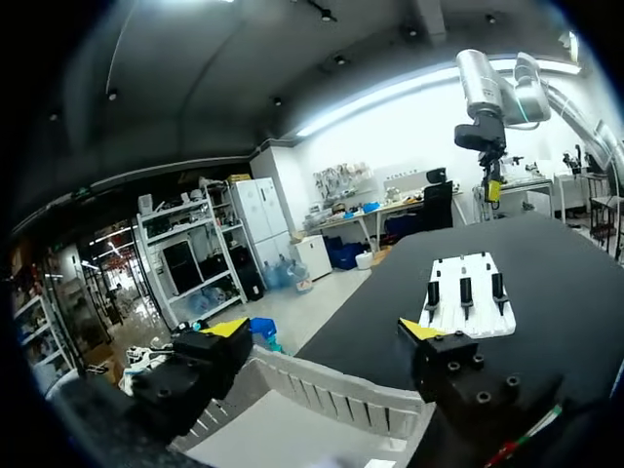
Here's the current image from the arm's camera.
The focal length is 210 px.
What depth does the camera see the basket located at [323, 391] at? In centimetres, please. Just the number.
16.9
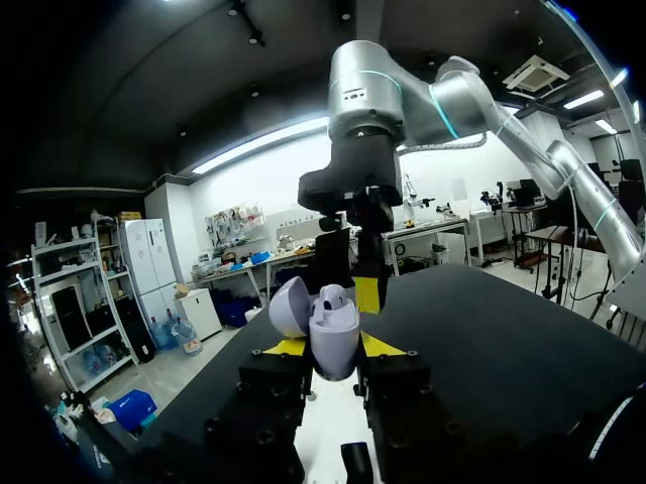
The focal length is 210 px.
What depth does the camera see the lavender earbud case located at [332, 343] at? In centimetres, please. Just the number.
9.2
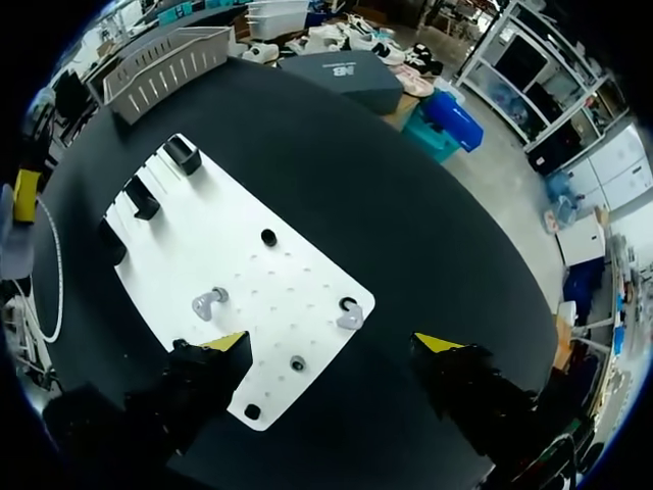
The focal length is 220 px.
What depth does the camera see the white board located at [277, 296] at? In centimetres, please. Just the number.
16.1
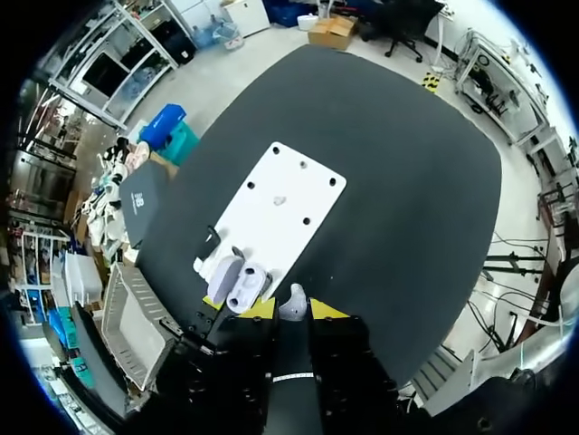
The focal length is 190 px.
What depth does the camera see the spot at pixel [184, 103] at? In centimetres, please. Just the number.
145.9
